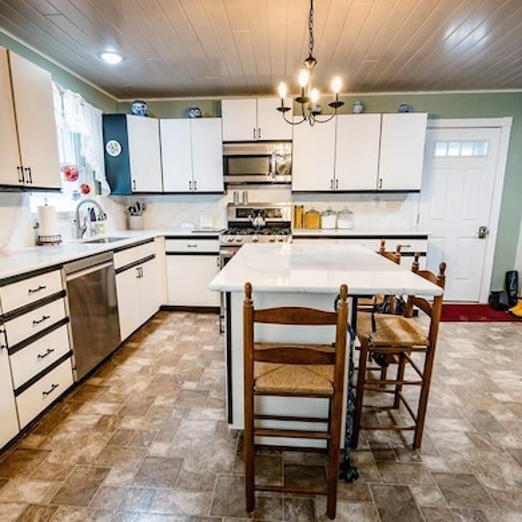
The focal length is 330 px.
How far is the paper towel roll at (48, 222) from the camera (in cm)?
267.4
